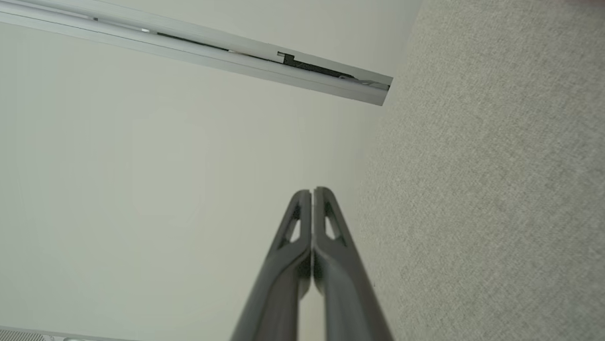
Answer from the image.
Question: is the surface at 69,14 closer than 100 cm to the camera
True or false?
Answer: true

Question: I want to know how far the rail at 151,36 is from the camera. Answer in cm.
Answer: 63 cm

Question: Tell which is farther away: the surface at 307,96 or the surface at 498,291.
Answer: the surface at 307,96

